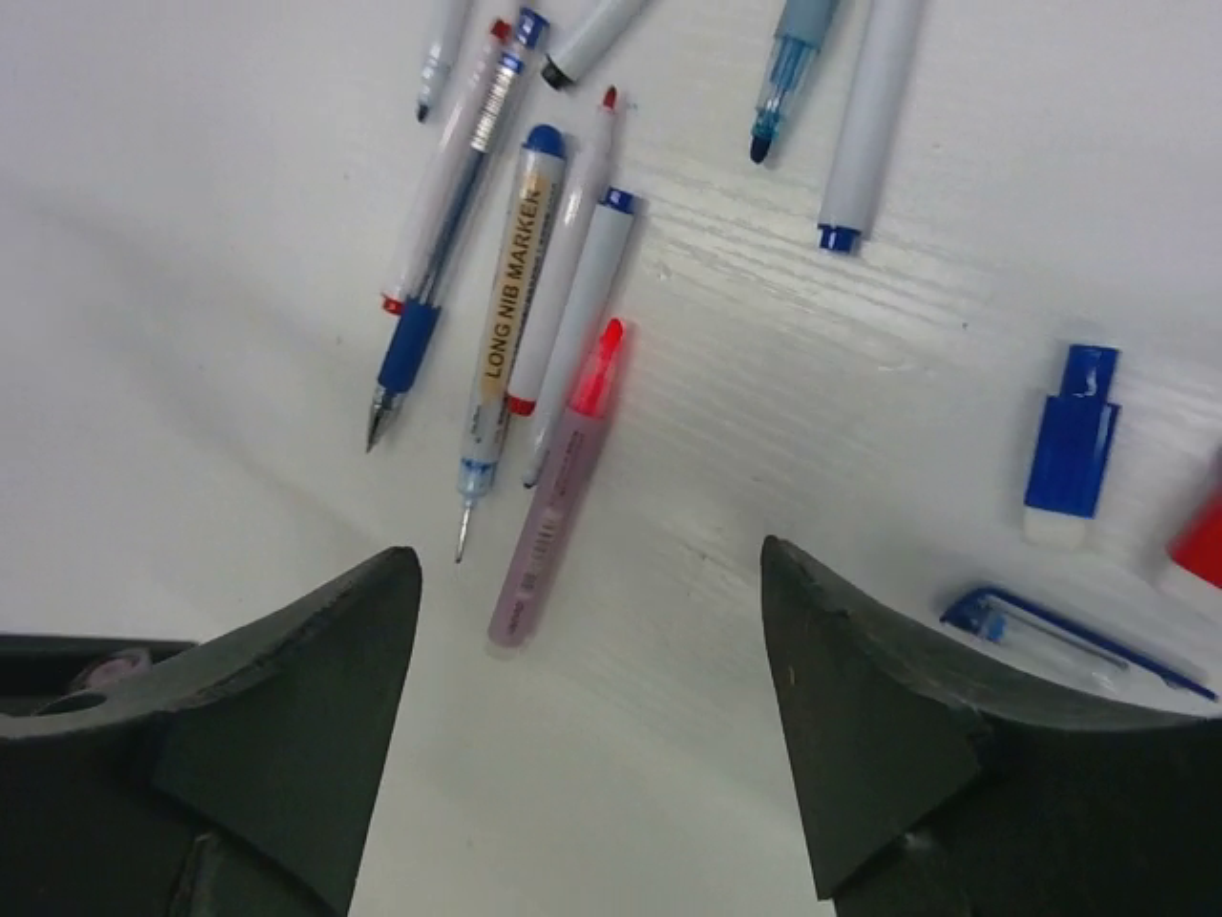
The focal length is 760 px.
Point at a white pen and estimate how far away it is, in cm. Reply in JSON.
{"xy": [587, 176], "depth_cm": 19.4}
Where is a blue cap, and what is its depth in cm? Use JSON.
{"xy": [1079, 415], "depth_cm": 14.3}
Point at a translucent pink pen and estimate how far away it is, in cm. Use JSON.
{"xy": [583, 425], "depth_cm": 20.4}
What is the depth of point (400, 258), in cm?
22.4
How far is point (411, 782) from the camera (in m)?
0.263
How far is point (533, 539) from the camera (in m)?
0.218
